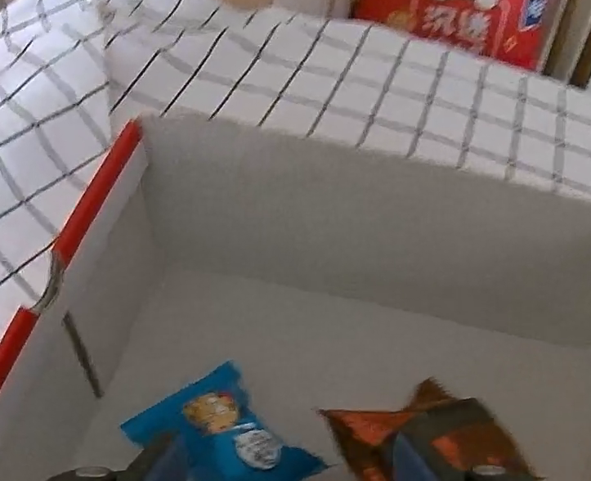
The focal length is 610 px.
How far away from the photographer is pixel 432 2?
920 millimetres

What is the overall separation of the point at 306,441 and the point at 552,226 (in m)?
0.16

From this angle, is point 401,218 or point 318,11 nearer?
point 401,218

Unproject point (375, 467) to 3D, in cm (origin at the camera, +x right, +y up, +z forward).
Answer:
(3.4, -9.4, 24.2)

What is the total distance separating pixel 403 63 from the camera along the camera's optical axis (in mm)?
521

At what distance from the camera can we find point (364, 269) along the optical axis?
331mm

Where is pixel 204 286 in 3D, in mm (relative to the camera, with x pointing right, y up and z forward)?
(-52, -26, 351)

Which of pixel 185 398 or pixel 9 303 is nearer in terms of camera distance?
pixel 185 398

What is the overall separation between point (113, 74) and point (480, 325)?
33.2cm

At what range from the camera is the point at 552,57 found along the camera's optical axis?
1024 millimetres

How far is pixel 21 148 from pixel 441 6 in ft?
2.44

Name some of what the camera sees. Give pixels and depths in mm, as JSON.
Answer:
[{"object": "open white box", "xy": [380, 242], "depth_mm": 316}, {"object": "blue snack pack", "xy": [227, 447], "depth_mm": 249}]

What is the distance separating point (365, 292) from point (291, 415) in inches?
3.28

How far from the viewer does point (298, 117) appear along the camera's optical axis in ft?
1.52

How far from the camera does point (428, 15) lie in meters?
0.94

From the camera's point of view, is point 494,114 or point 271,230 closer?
point 271,230

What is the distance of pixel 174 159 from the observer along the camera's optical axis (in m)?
0.30

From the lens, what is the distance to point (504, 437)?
0.26 m
